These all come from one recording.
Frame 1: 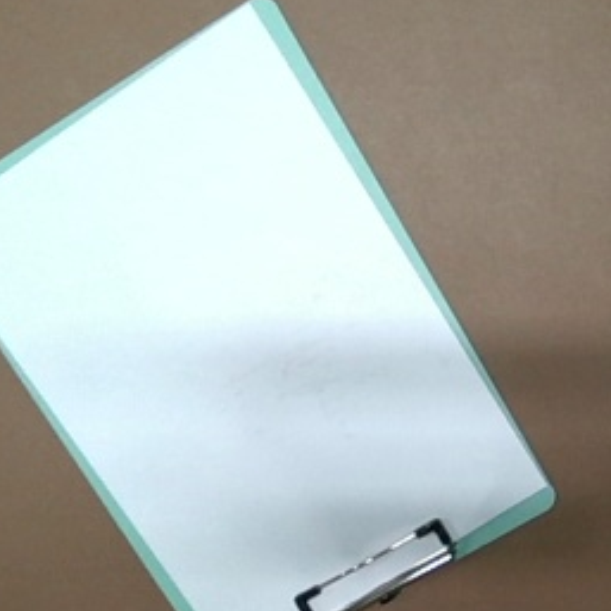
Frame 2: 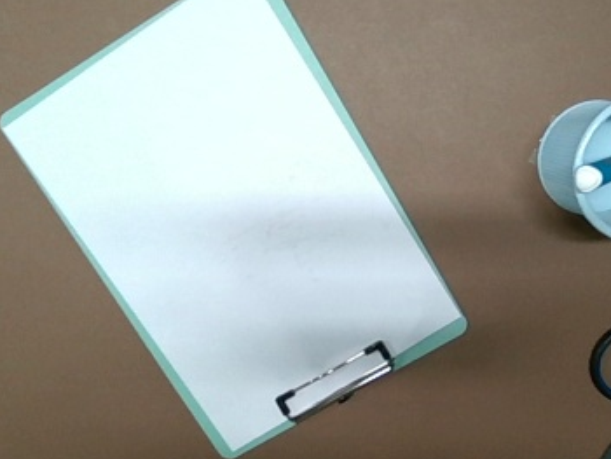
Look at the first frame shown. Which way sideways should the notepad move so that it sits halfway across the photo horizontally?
right
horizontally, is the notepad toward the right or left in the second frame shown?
left
